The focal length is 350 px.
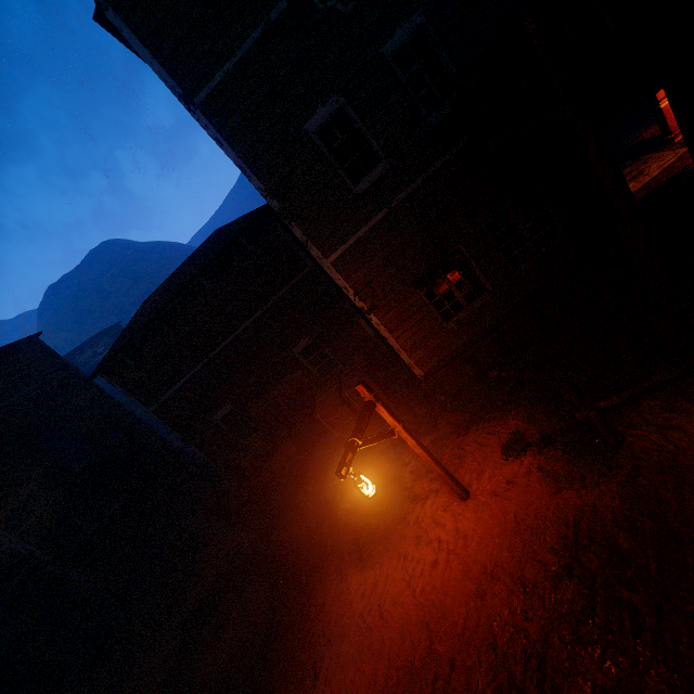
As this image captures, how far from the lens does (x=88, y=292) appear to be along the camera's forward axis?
76375mm

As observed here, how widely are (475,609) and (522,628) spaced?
0.74 m

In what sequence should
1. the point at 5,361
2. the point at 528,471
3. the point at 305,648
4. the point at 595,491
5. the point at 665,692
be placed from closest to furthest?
the point at 665,692 → the point at 595,491 → the point at 528,471 → the point at 305,648 → the point at 5,361

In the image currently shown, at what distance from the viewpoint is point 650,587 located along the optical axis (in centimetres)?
426

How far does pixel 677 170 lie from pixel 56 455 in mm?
29206

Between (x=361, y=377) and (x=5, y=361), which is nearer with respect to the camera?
(x=361, y=377)

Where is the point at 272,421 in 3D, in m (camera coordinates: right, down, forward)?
(-2.75, 2.75, 12.84)

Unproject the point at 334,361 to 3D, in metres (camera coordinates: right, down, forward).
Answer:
(-0.46, 0.54, 12.73)

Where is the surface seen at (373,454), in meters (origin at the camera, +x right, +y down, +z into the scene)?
(0.78, 3.15, 10.14)

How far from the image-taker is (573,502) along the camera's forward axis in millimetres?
5547

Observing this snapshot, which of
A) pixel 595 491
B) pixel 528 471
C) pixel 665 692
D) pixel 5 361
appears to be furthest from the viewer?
pixel 5 361

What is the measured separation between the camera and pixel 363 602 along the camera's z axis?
6.77 meters

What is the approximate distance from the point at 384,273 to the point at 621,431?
543cm

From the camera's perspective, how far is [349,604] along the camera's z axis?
22.9ft

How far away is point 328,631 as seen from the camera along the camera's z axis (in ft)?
22.5

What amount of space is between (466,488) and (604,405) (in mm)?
3029

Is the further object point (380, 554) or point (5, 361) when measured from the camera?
point (5, 361)

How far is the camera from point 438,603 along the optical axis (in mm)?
5816

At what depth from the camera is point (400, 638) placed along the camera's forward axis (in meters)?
5.83

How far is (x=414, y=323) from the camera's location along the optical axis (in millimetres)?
8688

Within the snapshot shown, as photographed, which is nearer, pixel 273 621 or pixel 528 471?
pixel 528 471

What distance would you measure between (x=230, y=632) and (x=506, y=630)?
283 inches

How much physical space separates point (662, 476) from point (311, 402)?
9.61 m
